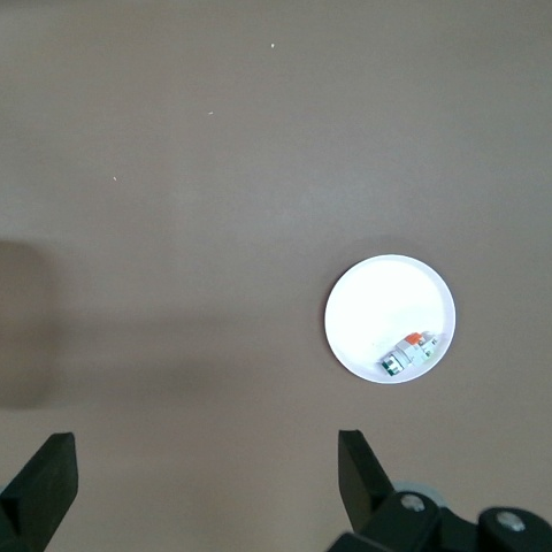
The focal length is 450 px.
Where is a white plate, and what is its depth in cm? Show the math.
Position in the image: (389, 298)
Opposite edges: (324, 319), (454, 319)
Apparent span = 454 − 324 = 130 px
True span ≈ 18.5 cm
Depth = focal length × true span / apparent span = 450 × 18.5 / 130 = 64.0 cm
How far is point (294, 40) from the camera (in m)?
0.625
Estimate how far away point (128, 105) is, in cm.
63.8
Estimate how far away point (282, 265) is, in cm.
64.6
